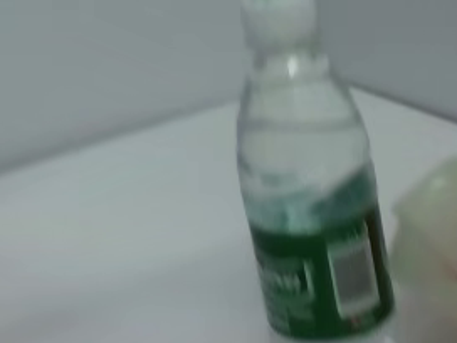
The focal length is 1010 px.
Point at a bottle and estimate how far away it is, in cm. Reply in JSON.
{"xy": [308, 185], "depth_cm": 42.5}
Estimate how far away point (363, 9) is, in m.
0.815
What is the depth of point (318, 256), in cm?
42.9
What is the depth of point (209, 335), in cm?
52.3
